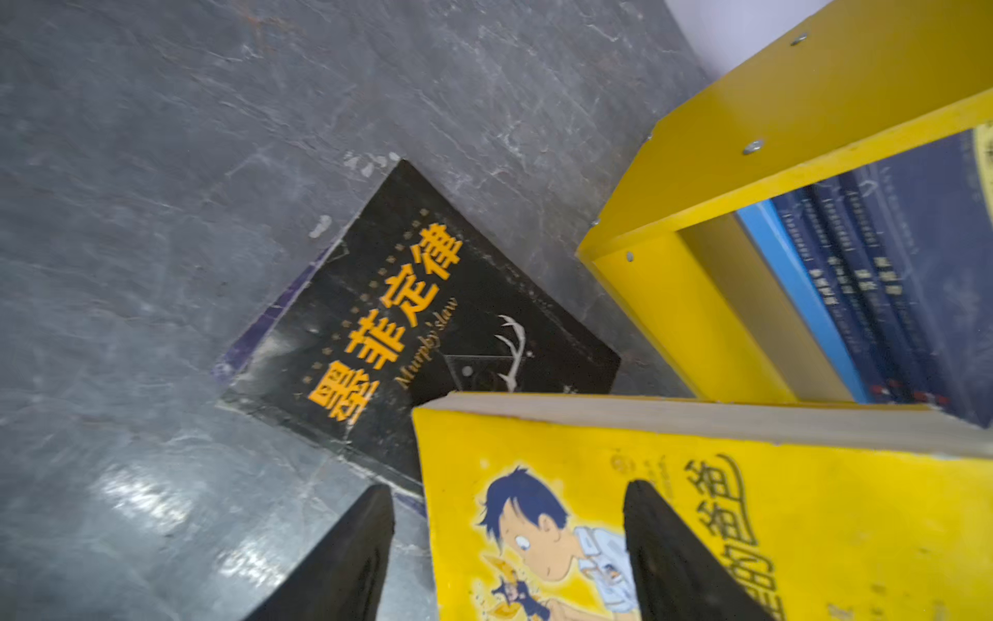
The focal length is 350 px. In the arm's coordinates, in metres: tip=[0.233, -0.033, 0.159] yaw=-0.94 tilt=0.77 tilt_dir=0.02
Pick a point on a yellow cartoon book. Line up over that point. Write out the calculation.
Yellow cartoon book: pixel (836, 505)
Going straight down, the gripper lands at: (391, 429)
Error right in the image ≈ 0.097 m
Error up in the image ≈ -0.005 m
Image right, in the arm's axes = (cos(yaw), sin(yaw)) = (cos(-0.94), sin(-0.94)) = (0.590, -0.808)
Image up, in the arm's axes = (-sin(yaw), cos(yaw)) = (0.808, 0.590)
Move = error right × image right + error up × image up = 0.097 × (0.590, -0.808) + (-0.005) × (0.808, 0.590) = (0.053, -0.081) m
Target = tip + move = (0.233, -0.033) + (0.053, -0.081) = (0.286, -0.114) m
Distance to move = √(0.053² + (-0.081)²) = 0.097 m
Lined up already (within 0.02 m)? 0.097 ≥ 0.02, so no
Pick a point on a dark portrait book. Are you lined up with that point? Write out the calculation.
Dark portrait book: pixel (415, 318)
Going straight down, the gripper lands at: (391, 429)
Error right in the image ≈ 0.010 m
Error up in the image ≈ 0.060 m
Image right, in the arm's axes = (cos(yaw), sin(yaw)) = (cos(-0.94), sin(-0.94)) = (0.590, -0.808)
Image up, in the arm's axes = (-sin(yaw), cos(yaw)) = (0.808, 0.590)
Move = error right × image right + error up × image up = 0.010 × (0.590, -0.808) + 0.060 × (0.808, 0.590) = (0.054, 0.027) m
Target = tip + move = (0.233, -0.033) + (0.054, 0.027) = (0.287, -0.006) m
Distance to move = √(0.054² + 0.027²) = 0.060 m
Lined up (within 0.02 m)? 0.060 ≥ 0.02, so no
